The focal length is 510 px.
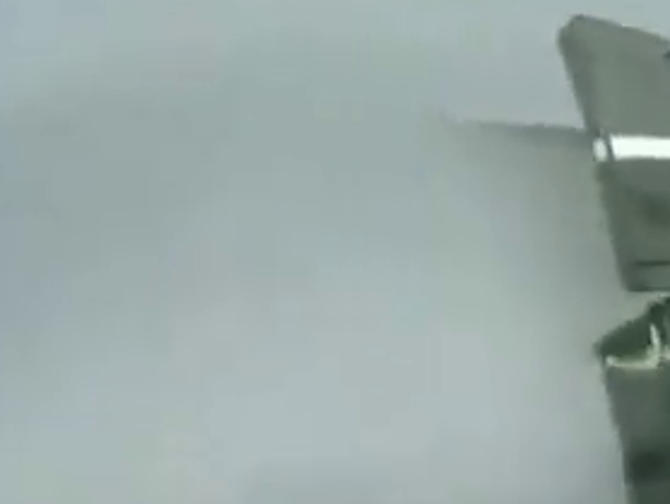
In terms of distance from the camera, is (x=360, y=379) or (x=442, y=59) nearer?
(x=360, y=379)

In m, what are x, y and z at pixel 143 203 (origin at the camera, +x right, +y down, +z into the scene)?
(-0.077, -0.022, 0.198)

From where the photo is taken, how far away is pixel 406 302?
19.2 cm

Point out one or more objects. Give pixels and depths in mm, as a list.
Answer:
- white table [145,230]: 193 mm

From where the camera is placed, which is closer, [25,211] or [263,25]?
[25,211]

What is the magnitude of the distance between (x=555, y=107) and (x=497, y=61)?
4.1 centimetres

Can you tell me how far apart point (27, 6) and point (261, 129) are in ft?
0.65

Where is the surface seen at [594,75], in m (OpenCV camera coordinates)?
(0.102, -0.076, 0.181)

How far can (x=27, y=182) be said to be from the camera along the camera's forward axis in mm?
198

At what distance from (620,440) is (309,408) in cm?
12.9

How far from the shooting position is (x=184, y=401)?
0.541ft

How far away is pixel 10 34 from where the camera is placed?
0.24 meters

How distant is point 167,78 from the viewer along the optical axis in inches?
9.12

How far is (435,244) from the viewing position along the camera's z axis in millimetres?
206

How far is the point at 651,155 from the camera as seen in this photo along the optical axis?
18.3 cm

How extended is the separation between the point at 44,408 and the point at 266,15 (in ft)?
0.73

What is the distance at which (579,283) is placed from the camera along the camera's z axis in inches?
8.19

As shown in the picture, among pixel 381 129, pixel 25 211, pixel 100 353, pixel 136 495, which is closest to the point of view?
pixel 136 495
